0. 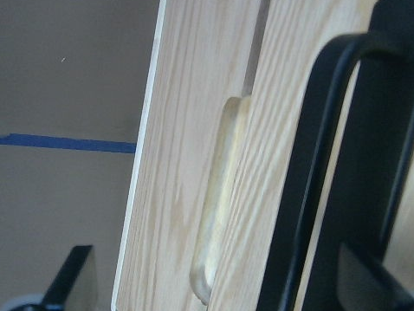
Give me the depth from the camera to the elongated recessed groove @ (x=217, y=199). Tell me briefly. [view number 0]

About 24.6 cm.

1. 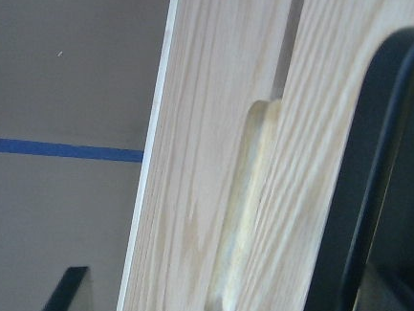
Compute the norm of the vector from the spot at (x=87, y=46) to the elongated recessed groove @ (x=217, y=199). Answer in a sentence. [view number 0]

The distance is about 18.4 cm.

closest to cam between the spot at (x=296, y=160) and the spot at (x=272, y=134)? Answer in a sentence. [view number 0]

That's the spot at (x=296, y=160).

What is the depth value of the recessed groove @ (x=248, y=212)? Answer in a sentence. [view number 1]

Its depth is about 22.4 cm.

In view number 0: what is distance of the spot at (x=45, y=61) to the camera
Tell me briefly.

Roughly 32.5 cm from the viewpoint.

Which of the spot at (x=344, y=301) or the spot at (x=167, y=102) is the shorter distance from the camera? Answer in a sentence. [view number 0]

The closer one is the spot at (x=344, y=301).

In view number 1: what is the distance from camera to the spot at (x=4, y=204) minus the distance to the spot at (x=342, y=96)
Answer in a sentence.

The gap is 15.0 cm.

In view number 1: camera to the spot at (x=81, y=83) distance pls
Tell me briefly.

33.1 cm.

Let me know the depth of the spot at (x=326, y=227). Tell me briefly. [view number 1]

Depth: 13.5 cm.

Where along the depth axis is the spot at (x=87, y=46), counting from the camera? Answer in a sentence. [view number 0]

The depth is 33.8 cm.

